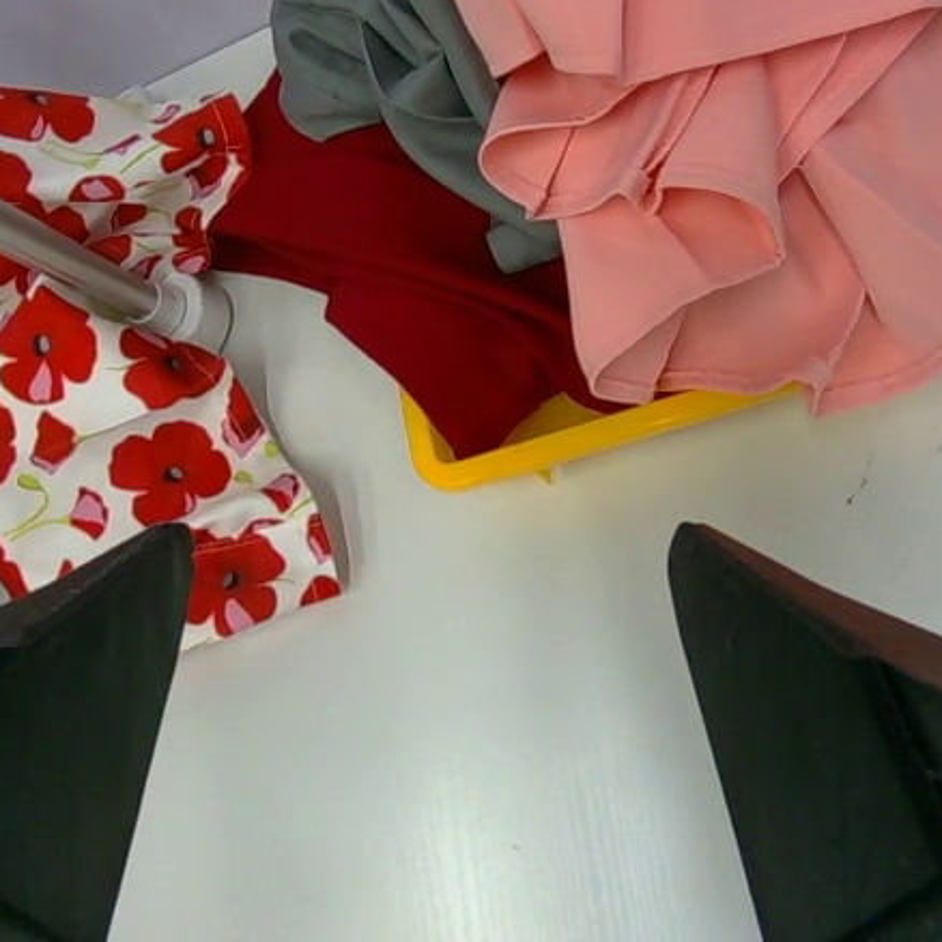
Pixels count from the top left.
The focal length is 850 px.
* **the yellow bin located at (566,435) from gripper fingertips:** 21.8cm.
